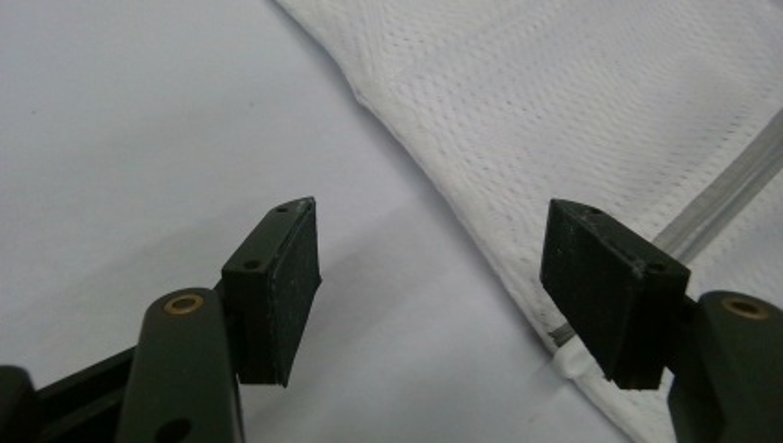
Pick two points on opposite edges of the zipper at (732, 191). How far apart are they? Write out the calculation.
Real span ≈ 1.7 cm
Endpoints: (719, 178), (745, 204)
Span in the image = √((745 − 719)² + (204 − 178)²) = 37 px
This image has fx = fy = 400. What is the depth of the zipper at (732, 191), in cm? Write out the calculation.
Distance = focal length × real span / span in the image = 400 × 1.7 / 37 = 18.4 cm
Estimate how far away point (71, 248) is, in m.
0.126
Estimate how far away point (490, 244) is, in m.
0.151
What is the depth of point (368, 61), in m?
0.176
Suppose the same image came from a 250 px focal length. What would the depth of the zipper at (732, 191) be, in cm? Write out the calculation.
Distance = focal length × real span / span in the image = 250 × 1.7 / 37 = 11.5 cm
